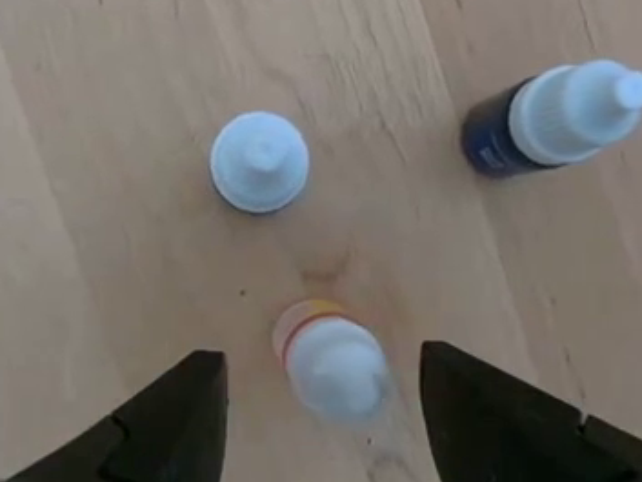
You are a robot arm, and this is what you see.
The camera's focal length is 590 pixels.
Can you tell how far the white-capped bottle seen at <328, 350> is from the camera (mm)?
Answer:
99 mm.
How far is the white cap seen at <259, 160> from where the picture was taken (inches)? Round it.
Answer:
4 in.
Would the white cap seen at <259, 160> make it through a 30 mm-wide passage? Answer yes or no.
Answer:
Yes.
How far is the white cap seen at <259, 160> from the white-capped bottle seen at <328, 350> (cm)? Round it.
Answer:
3 cm.
